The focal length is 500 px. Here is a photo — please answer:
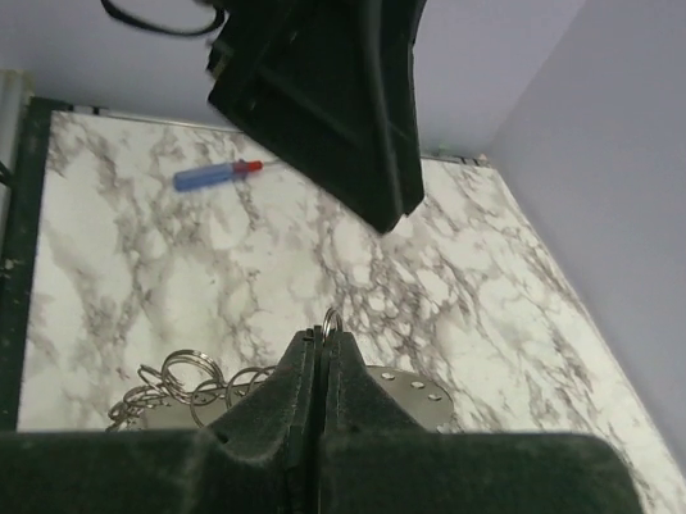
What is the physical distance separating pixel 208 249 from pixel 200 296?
67 mm

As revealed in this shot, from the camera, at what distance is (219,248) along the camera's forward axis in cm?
57.8

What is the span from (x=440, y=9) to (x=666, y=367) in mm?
578

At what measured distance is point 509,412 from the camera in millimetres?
570

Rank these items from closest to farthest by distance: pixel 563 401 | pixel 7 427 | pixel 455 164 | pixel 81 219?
pixel 7 427
pixel 81 219
pixel 563 401
pixel 455 164

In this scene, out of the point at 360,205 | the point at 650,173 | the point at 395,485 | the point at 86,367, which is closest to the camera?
the point at 395,485

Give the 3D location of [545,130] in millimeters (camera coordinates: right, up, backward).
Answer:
(339, 212, -842)

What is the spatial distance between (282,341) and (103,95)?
43.7cm

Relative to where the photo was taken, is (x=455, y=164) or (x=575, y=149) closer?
(x=575, y=149)

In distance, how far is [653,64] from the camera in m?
0.67

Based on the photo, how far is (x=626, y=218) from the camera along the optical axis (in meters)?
0.70

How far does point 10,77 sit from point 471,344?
2.169 feet

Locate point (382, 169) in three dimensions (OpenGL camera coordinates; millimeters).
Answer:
(16, 34, -198)

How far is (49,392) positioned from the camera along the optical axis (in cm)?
41.5

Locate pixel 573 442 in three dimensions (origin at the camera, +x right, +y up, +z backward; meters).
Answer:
(0.015, -0.012, -0.032)

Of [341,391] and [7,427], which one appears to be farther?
[7,427]

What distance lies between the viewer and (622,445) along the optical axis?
0.60m

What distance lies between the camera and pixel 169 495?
31mm

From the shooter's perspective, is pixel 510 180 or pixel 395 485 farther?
pixel 510 180

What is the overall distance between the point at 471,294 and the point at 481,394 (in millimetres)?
152

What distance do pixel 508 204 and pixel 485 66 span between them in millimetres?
229

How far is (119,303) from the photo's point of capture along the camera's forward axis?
490 mm

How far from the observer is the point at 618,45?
721 millimetres
